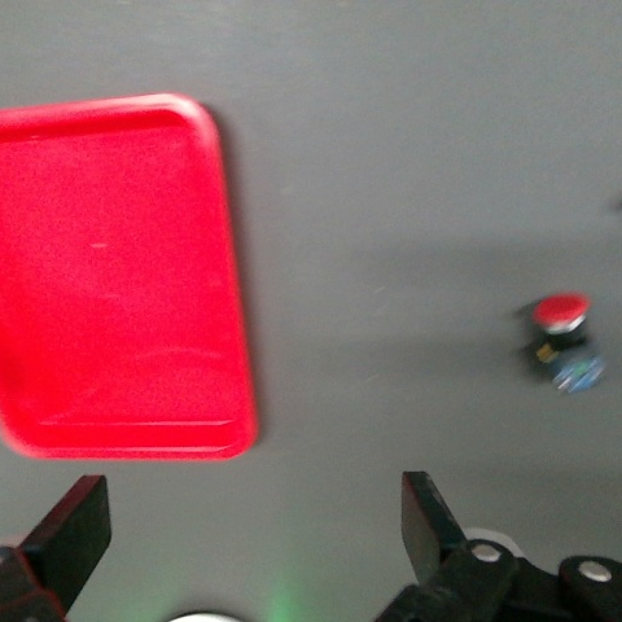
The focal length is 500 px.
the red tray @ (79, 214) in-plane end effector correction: 17.6 cm left, 12.8 cm up
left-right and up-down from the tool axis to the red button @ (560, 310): 23.0 cm right, 4.6 cm up
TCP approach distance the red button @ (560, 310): 24.5 cm
